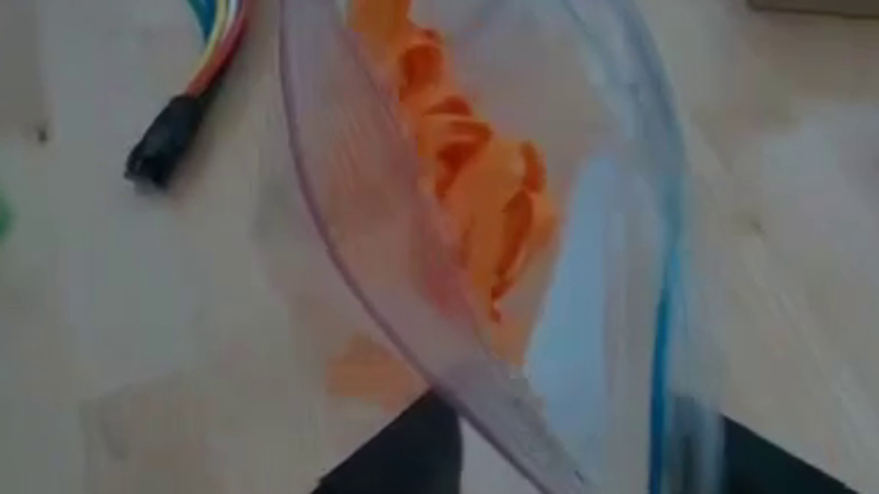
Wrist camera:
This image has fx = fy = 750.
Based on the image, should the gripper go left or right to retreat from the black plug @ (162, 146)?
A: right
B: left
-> A: right
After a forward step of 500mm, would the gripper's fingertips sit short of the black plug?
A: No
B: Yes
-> A: No
